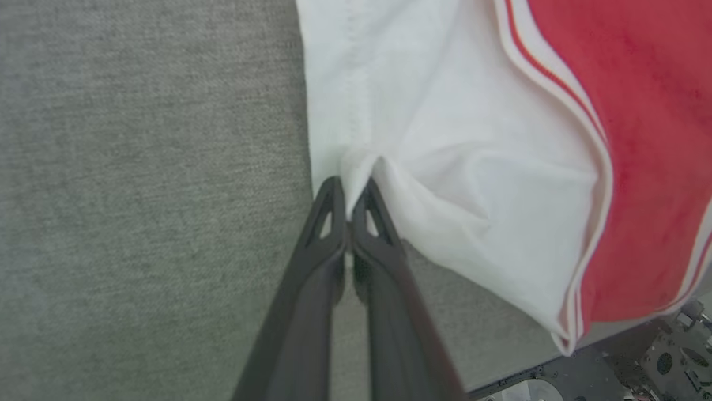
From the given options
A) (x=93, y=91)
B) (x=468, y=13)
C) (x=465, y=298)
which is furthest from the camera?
(x=465, y=298)

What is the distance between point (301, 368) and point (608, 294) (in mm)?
148

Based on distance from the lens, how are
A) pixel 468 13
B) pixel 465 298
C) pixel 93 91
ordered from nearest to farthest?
1. pixel 93 91
2. pixel 468 13
3. pixel 465 298

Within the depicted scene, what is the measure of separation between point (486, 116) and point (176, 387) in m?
0.129

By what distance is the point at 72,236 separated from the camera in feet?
0.324

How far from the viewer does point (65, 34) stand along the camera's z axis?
0.290ft

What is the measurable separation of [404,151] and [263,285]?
5.9 centimetres

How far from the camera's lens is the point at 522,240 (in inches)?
5.20

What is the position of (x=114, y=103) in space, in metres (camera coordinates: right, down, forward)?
(-0.064, -0.025, 0.095)

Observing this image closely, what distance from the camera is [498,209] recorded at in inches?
4.95

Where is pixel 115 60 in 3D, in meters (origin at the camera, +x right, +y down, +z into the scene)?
(-0.063, -0.036, 0.093)

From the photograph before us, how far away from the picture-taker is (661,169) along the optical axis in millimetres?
154

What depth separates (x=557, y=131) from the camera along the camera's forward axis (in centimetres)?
13.3

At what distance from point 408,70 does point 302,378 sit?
3.34 inches

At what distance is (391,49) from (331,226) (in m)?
0.055

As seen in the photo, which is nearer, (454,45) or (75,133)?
(75,133)

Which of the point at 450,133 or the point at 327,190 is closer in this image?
the point at 327,190

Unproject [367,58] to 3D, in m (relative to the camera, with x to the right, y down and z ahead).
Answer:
(0.003, -0.040, 0.105)

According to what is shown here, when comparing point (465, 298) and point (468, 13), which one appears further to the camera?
point (465, 298)

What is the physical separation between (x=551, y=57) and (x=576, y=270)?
7.6cm

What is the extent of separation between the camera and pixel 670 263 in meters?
0.167

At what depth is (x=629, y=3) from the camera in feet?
0.446

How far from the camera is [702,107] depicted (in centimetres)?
15.6
